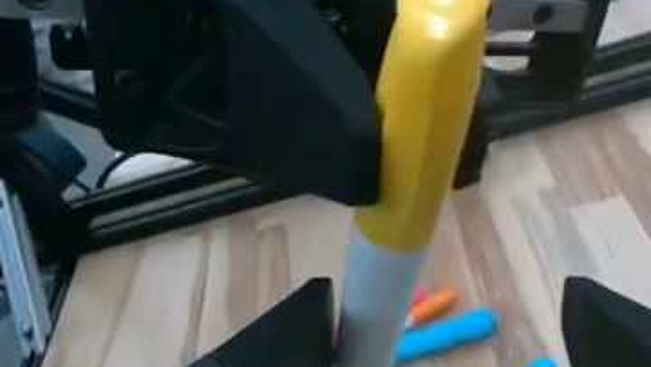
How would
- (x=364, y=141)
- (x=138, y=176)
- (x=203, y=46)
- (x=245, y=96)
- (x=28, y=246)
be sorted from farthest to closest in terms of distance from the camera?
1. (x=138, y=176)
2. (x=28, y=246)
3. (x=203, y=46)
4. (x=245, y=96)
5. (x=364, y=141)

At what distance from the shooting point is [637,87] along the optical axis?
1.645 feet

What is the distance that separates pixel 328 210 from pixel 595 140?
245 mm

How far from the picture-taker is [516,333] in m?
0.384

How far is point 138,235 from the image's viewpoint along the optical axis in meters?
0.593

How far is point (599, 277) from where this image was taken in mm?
393

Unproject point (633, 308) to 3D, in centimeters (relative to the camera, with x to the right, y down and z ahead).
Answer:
(4.7, 1.9, 8.4)

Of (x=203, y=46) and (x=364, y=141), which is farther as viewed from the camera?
(x=203, y=46)

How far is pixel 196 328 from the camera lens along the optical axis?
19.13 inches

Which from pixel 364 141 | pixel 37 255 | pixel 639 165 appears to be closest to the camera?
pixel 364 141

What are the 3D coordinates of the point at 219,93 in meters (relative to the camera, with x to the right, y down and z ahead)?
(-0.020, -0.017, 0.116)

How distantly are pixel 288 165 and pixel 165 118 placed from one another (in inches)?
1.99

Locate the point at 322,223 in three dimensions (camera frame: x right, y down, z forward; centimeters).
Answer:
(-0.1, 3.5, 52.6)

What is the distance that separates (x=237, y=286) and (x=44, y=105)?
0.207 meters

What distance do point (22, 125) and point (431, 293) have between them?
340mm

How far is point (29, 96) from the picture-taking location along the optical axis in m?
0.143

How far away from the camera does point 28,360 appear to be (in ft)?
1.720

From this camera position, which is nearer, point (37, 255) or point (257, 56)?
point (257, 56)

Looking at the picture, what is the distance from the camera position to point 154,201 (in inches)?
24.15

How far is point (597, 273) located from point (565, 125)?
0.556ft

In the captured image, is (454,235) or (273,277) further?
(273,277)

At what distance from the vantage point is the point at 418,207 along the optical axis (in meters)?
0.073
